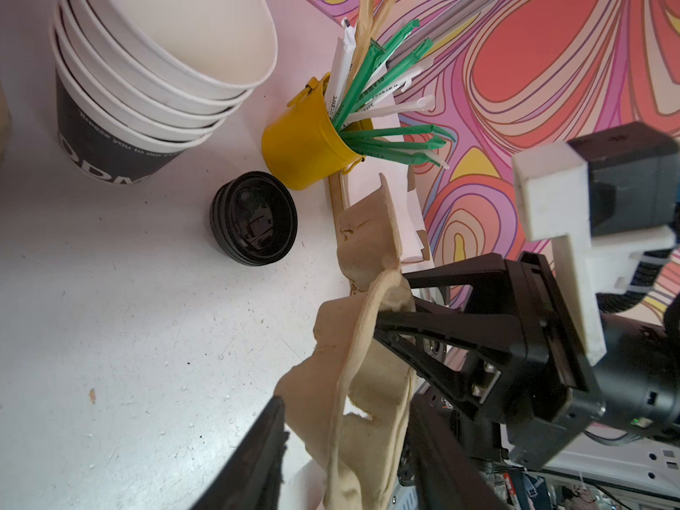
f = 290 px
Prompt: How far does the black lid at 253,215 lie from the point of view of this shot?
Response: About 30.6 centimetres.

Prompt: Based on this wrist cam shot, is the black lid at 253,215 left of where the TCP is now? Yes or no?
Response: Yes

